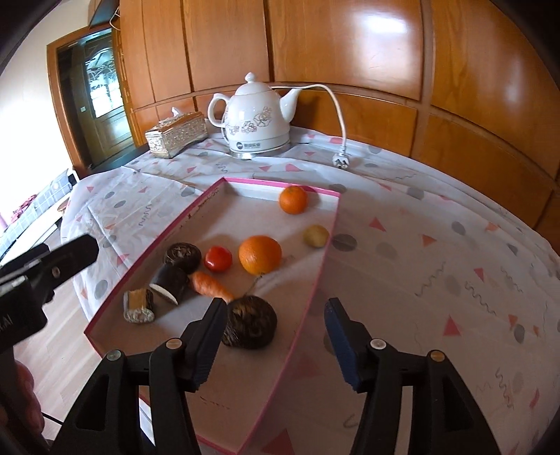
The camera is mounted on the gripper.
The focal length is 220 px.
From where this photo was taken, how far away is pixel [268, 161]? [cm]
Approx. 41.6 cm.

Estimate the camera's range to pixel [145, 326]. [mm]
Approx. 179 mm.

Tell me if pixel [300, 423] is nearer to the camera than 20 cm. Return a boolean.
True

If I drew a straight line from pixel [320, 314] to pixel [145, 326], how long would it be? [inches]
Approx. 6.9 in.

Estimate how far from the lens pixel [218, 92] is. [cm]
Approx. 58.9 cm.

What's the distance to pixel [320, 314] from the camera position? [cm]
Approx. 18.7 cm.

